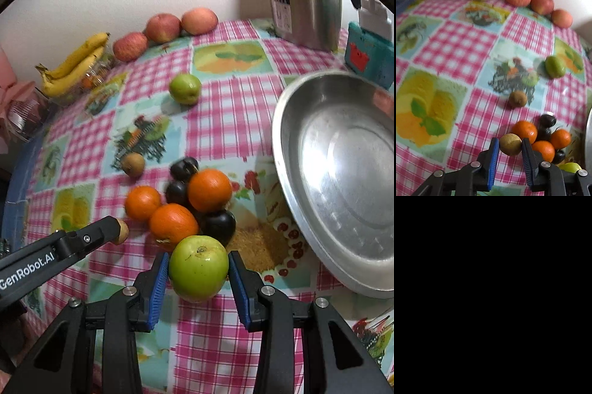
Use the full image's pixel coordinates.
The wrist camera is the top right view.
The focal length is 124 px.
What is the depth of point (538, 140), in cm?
18.0
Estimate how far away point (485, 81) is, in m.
0.187
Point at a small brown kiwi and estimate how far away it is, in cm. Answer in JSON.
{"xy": [511, 144], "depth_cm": 11.8}
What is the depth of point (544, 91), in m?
0.221
